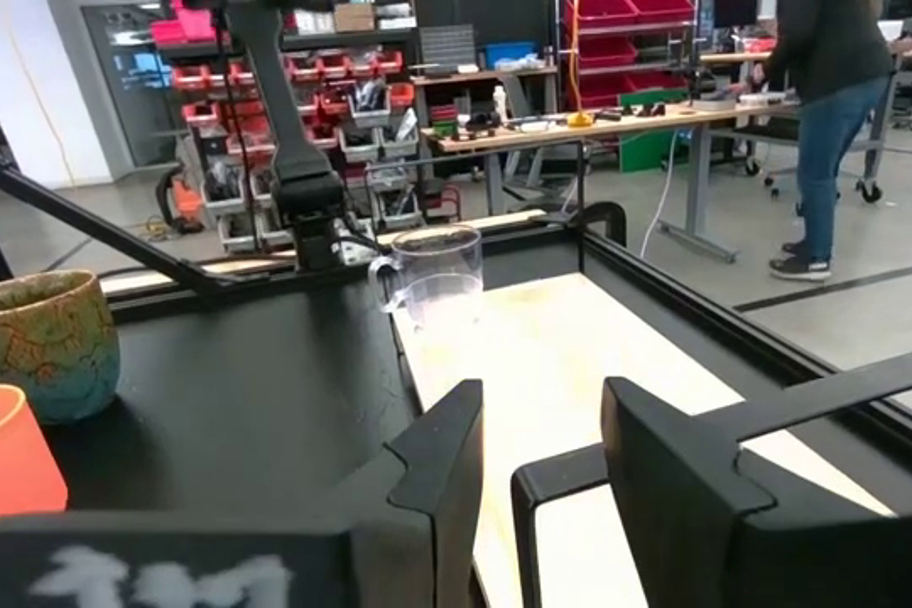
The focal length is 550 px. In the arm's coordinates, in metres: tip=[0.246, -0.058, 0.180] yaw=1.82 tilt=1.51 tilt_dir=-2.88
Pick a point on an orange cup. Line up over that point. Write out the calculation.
Orange cup: at (4, 478)
Where the gripper would land: below the image
Offset right in the image ≈ -0.313 m
Offset up in the image ≈ 0.154 m
Image right, in the arm's axes = (cos(yaw), sin(yaw)) = (cos(1.82), sin(1.82)) = (-0.247, 0.969)
Image up, in the arm's axes = (-sin(yaw), cos(yaw)) = (-0.969, -0.247)
Move = offset right * image right + offset up * image up = -0.313 * (-0.247, 0.969) + 0.154 * (-0.969, -0.247) = (-0.072, -0.341) m
Target = tip + move = (0.246, -0.058) + (-0.072, -0.341) = (0.174, -0.399) m
Distance to move = sqrt((-0.072)^2 + (-0.341)^2) = 0.349 m
Lined up before moving (within 0.02 m)? 0.349 >= 0.02, so no
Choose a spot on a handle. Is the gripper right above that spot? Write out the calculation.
Handle: at (382, 260)
Where the gripper would land: below the image
Offset right in the image ≈ -0.106 m
Offset up in the image ≈ 0.317 m
Image right, in the arm's axes = (cos(yaw), sin(yaw)) = (cos(1.82), sin(1.82)) = (-0.247, 0.969)
Image up, in the arm's axes = (-sin(yaw), cos(yaw)) = (-0.969, -0.247)
Move = offset right * image right + offset up * image up = -0.106 * (-0.247, 0.969) + 0.317 * (-0.969, -0.247) = (-0.281, -0.181) m
Target = tip + move = (0.246, -0.058) + (-0.281, -0.181) = (-0.035, -0.239) m
Distance to move = sqrt((-0.281)^2 + (-0.181)^2) = 0.334 m
Lined up (within 0.02 m)? 0.334 >= 0.02, so no
